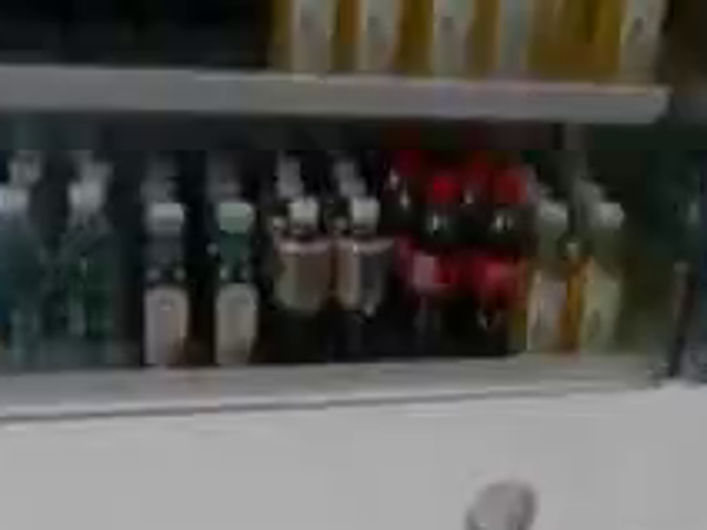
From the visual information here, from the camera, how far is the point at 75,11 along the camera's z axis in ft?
3.671

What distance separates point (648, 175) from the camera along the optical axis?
4.253 feet

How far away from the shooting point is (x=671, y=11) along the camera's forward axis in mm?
1220

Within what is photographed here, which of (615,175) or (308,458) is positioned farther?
(615,175)

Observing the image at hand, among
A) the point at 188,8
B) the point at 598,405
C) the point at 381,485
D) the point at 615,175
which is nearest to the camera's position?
the point at 381,485

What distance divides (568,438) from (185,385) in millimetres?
825

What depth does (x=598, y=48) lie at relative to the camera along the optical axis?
47.73 inches

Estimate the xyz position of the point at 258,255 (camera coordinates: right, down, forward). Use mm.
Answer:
(-104, -10, 1248)

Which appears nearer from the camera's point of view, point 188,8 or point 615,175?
point 188,8

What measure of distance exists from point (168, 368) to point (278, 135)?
0.334 meters

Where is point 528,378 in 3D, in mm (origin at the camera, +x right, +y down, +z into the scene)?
(207, 133, 1275)

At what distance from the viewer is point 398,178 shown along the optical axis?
1.276m

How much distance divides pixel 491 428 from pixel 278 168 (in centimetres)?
91.0

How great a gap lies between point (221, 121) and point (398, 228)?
0.276 meters

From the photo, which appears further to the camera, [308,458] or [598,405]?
[598,405]

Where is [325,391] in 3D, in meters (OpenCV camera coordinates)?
(-0.028, 0.139, 1.208)

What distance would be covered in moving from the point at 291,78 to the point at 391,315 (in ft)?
1.004

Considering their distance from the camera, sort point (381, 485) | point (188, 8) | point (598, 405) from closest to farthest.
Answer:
point (381, 485)
point (598, 405)
point (188, 8)

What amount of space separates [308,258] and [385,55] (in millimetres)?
234

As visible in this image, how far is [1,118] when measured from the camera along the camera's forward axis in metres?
1.322

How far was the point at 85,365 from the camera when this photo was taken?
4.010 feet

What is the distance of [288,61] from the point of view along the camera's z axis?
1154 millimetres

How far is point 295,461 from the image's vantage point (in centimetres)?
39.7
